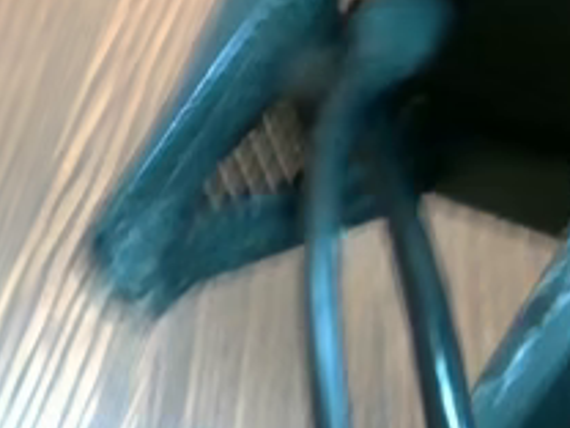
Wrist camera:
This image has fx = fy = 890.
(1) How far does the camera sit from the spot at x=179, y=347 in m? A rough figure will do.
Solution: Somewhere near 0.39 m.
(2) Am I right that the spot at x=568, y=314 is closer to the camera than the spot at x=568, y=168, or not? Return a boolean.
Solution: True
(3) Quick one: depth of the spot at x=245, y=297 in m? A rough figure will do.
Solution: Looks like 0.40 m.
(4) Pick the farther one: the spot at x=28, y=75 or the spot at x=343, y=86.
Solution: The more distant is the spot at x=28, y=75.
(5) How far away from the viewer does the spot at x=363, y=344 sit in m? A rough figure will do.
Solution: It's about 0.40 m away.
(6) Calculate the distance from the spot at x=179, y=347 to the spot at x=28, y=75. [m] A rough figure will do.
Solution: Estimated: 0.17 m.
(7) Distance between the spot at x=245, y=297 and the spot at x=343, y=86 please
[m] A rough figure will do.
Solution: Around 0.24 m.
